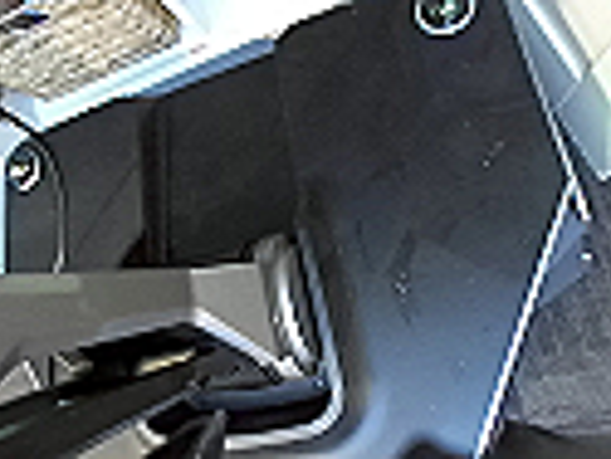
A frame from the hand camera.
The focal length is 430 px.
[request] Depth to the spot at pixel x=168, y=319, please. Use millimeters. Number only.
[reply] 232
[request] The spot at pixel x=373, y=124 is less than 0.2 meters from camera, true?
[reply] No.
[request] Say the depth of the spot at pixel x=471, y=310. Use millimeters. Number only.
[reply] 368
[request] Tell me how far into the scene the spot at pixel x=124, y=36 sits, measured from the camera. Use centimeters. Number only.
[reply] 67.4
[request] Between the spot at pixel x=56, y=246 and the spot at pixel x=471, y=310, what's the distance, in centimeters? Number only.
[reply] 48.0
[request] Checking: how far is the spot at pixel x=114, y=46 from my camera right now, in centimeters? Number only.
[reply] 68.8
